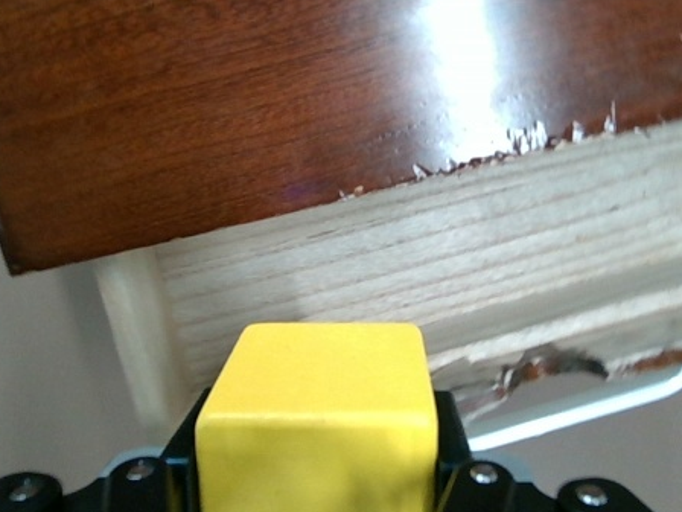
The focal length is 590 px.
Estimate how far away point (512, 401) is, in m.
0.274
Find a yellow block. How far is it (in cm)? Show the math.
Location: (317, 427)
Opposite edges: (197, 447), (436, 447)
Span in the image = 436 − 197 = 239 px
Physical span ≈ 4.9 cm
Depth = focal length × physical span ÷ span in the image = 590 × 4.9 ÷ 239 = 12.1 cm
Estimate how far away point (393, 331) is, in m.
0.162
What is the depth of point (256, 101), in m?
0.188
